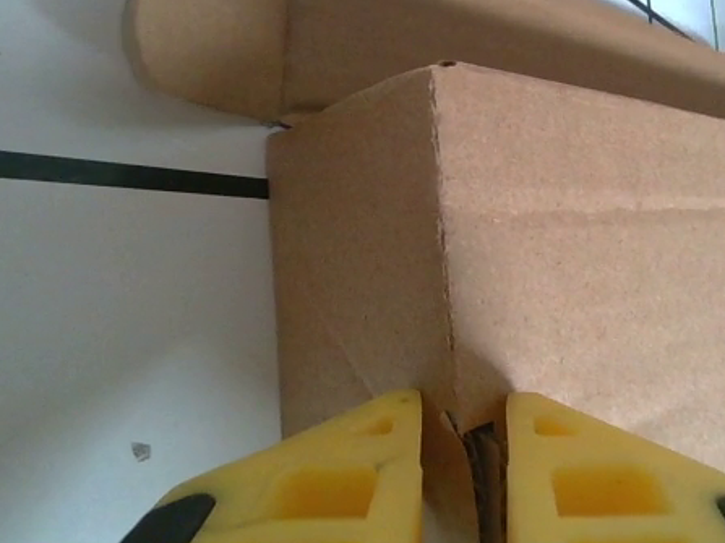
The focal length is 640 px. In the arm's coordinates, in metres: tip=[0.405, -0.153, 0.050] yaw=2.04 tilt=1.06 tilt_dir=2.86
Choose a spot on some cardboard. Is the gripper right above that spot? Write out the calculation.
Cardboard: at (694, 279)
Where the gripper would land: (457, 428)
Offset right in the picture ~ 0.066 m
Offset up in the picture ~ 0.026 m
Picture right, in the arm's axes = (cos(yaw), sin(yaw)) = (cos(2.04), sin(2.04)) = (-0.452, 0.892)
Picture up, in the arm's axes = (-sin(yaw), cos(yaw)) = (-0.892, -0.452)
Move = offset right * picture right + offset up * picture up = 0.066 * (-0.452, 0.892) + 0.026 * (-0.892, -0.452) = (-0.053, 0.047) m
Goal = tip + move = (0.405, -0.153) + (-0.053, 0.047) = (0.352, -0.106) m
Distance to move = sqrt((-0.053)**2 + 0.047**2) = 0.071 m
Lined up (within 0.02 m)? 0.071 >= 0.02, so no
